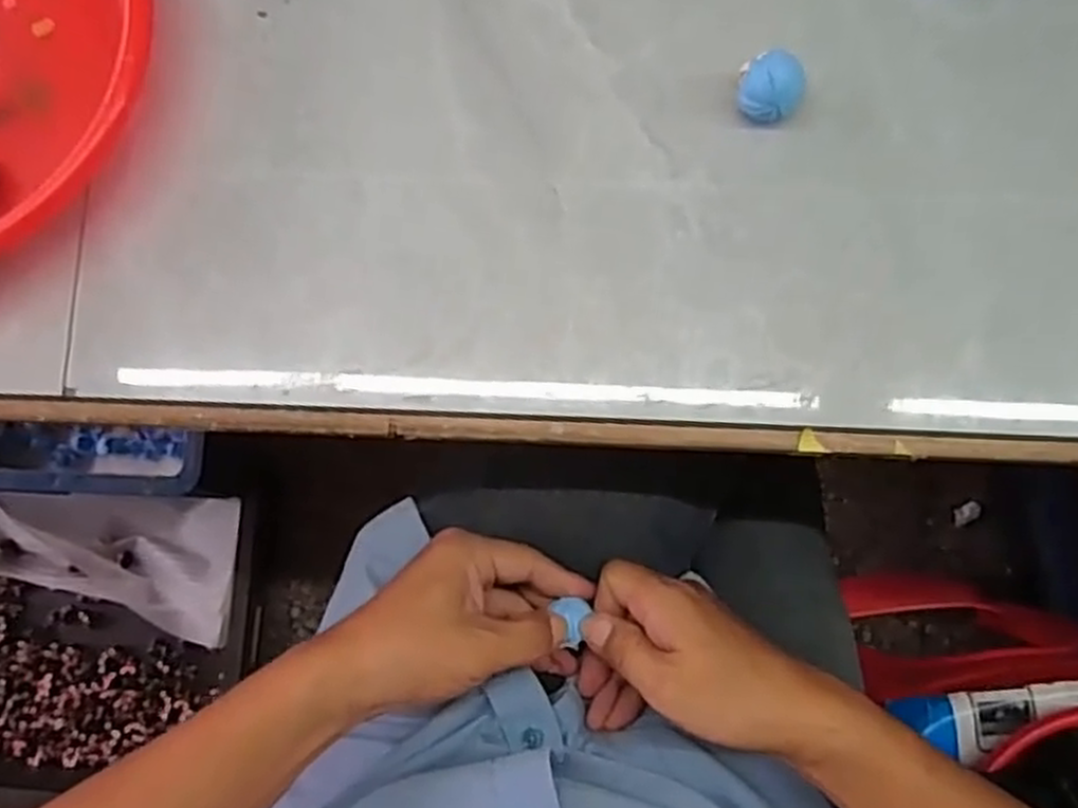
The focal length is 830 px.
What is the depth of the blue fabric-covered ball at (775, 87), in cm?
35.9
